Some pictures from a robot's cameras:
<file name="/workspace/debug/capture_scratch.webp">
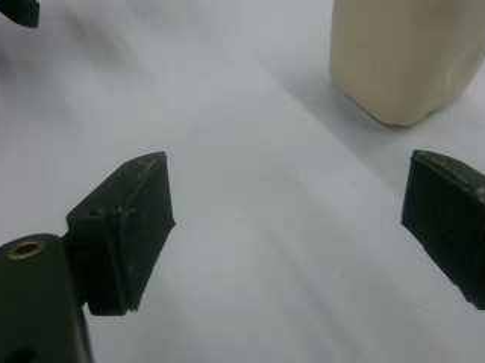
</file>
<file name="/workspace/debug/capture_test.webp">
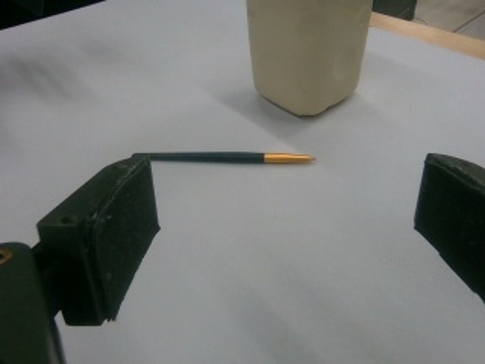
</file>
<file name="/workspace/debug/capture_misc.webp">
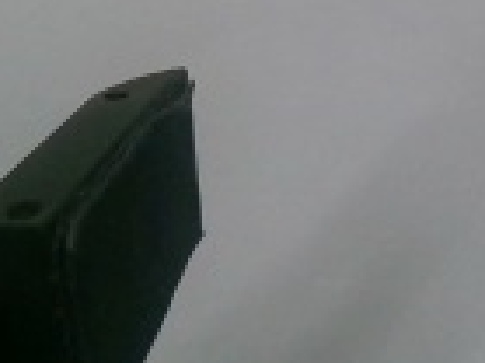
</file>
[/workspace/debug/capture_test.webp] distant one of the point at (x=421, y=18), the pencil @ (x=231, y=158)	the point at (x=421, y=18)
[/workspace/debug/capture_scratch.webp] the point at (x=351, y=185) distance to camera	20.4cm
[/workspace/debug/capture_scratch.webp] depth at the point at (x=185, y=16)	33.2cm
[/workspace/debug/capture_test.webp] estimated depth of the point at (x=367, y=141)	26.3cm
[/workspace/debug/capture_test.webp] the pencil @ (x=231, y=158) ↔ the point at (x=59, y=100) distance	21.4cm
